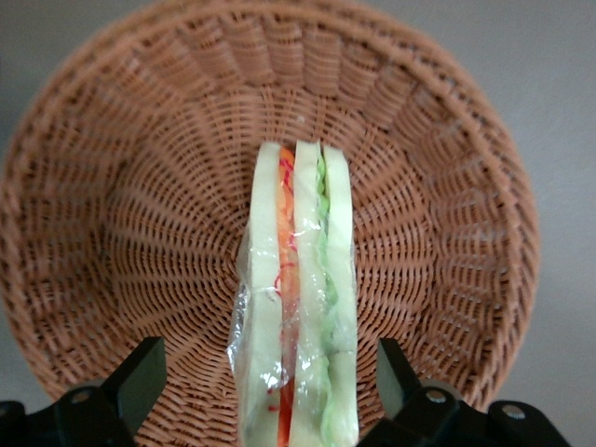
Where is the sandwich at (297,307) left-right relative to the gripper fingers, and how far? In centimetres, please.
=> right: 1.1 cm
